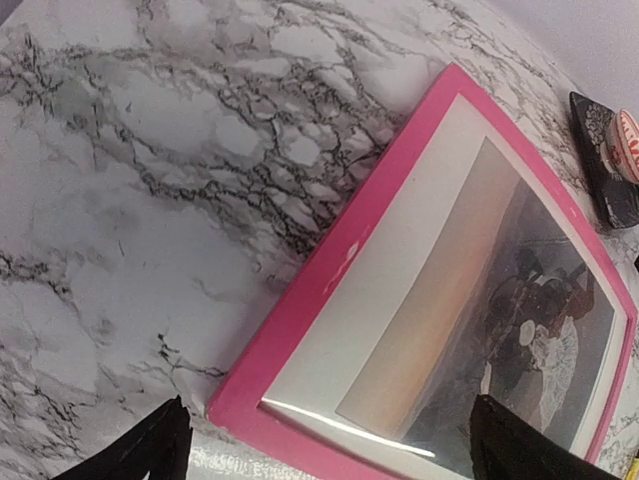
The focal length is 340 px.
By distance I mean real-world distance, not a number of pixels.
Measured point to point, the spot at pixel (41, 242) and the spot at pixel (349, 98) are 23.3 centimeters apart.
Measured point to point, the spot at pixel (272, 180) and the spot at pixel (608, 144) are 45.9 centimeters apart.
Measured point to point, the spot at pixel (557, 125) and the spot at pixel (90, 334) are 51.2 centimeters apart.
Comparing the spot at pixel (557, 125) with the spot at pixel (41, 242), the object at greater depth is the spot at pixel (557, 125).
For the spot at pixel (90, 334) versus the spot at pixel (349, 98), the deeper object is the spot at pixel (349, 98).
